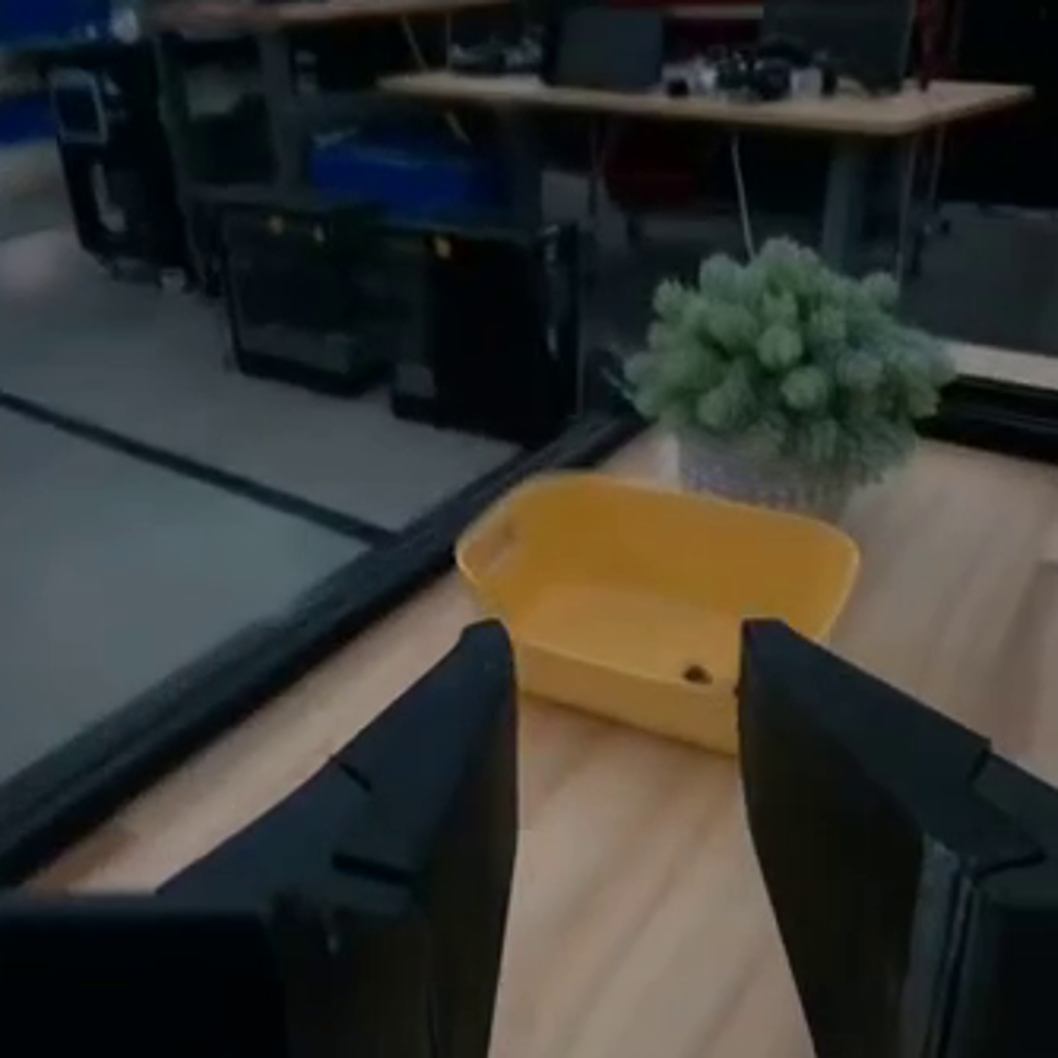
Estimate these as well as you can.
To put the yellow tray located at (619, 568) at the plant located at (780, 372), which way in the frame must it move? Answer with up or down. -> up
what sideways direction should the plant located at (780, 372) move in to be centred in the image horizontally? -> left
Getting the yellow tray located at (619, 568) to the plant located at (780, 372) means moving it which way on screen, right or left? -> right
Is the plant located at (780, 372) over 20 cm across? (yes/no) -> no
